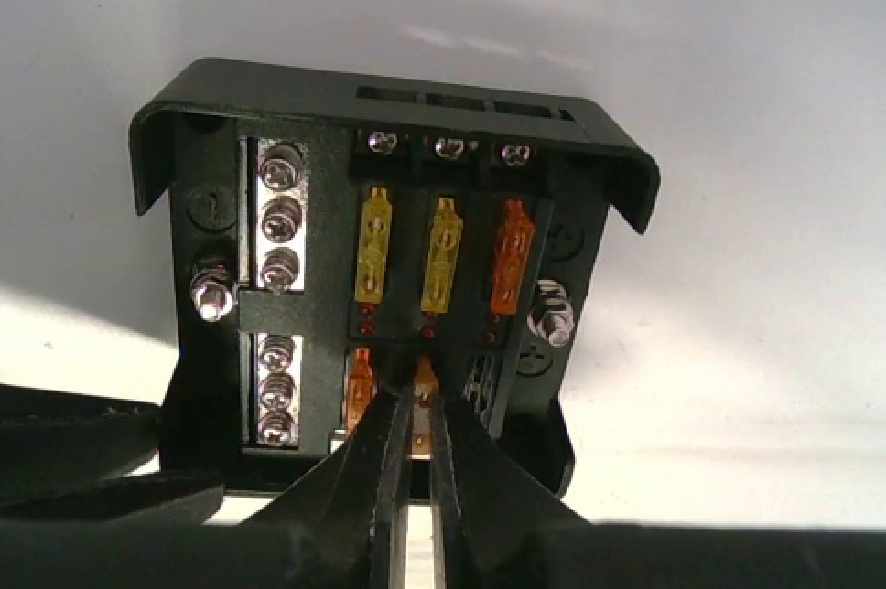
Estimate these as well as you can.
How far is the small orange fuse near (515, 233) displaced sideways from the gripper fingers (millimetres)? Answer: Probably 21 mm to the right.
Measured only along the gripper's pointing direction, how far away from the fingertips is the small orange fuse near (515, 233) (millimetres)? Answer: I'd say 15 mm.
